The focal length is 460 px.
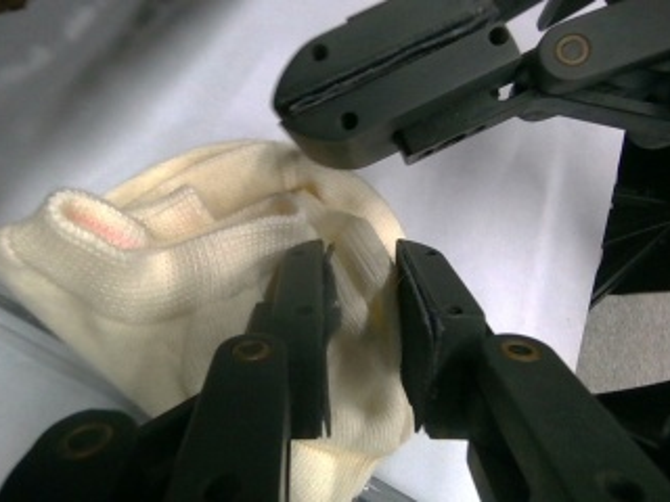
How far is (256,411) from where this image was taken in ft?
0.174

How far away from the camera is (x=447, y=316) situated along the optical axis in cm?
7.1

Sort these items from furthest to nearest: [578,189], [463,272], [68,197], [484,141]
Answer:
[578,189] > [484,141] > [463,272] > [68,197]

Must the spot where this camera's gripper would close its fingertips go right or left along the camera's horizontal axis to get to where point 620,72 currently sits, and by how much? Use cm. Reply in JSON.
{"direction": "right", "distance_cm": 4.0}

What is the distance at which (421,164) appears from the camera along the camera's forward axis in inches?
6.65

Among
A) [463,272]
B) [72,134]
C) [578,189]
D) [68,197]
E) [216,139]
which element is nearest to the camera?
[68,197]

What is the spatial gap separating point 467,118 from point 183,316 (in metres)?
0.062

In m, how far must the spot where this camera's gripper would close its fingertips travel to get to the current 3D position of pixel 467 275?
0.071

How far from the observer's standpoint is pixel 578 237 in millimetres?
216

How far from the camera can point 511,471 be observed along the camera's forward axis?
5.9cm

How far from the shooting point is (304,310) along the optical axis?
0.074 metres

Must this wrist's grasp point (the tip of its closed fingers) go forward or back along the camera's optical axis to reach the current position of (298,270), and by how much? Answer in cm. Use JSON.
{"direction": "back", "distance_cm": 3.0}

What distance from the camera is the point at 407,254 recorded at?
0.092 m

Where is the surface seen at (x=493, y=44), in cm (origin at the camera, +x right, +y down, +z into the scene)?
(2.5, -3.3, 7.2)

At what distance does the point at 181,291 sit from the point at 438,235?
10.8 cm

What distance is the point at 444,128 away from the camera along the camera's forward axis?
0.080 m

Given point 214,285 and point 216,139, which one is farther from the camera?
point 216,139

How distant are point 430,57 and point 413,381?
0.178ft

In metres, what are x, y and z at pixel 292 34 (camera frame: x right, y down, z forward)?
(-0.014, -0.072, 0.150)

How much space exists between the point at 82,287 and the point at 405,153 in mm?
61

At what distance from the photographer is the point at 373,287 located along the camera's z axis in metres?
0.091

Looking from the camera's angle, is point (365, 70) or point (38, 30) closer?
point (365, 70)

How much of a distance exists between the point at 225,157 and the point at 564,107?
2.65 inches

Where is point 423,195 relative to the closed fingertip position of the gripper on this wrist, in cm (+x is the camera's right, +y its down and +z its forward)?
(2.7, -2.8, 5.3)

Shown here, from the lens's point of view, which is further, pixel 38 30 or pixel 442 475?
pixel 442 475

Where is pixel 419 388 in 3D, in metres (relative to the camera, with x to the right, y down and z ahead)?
(0.014, 0.023, 0.076)

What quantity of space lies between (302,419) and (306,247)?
37mm
